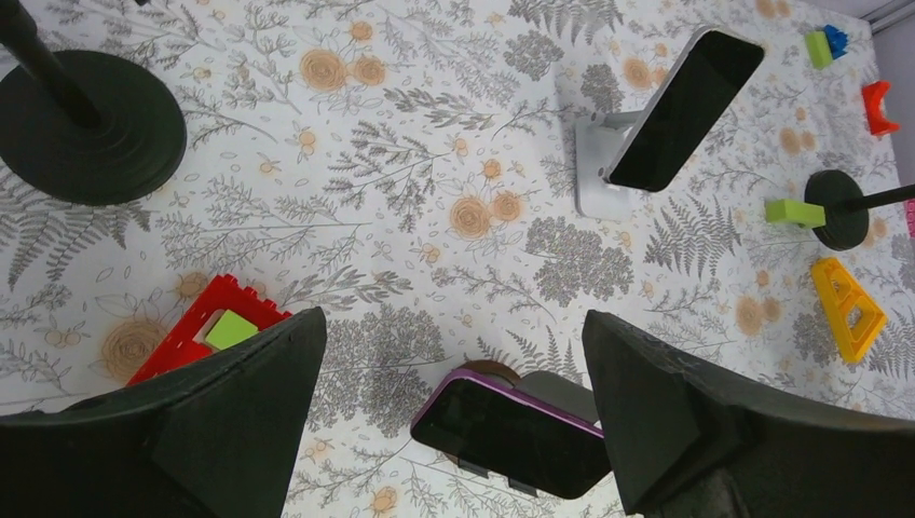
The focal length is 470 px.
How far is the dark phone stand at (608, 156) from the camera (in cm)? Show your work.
True span ≈ 10.8 cm
Opposite edges: (608, 114), (608, 219)
Span in the image = 219 - 114 = 105 px
Depth = focal length * true span / span in the image = 470 * 10.8 / 105 = 48.3 cm
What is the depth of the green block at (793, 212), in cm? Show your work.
True span ≈ 7.8 cm
Opposite edges: (765, 209), (824, 217)
Span in the image = sqrt((824 - 765)^2 + (217 - 209)^2) = 60 px
Depth = focal length * true span / span in the image = 470 * 7.8 / 60 = 61.1 cm
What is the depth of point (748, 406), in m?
0.072
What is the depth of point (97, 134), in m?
0.317
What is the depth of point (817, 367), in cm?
57.5
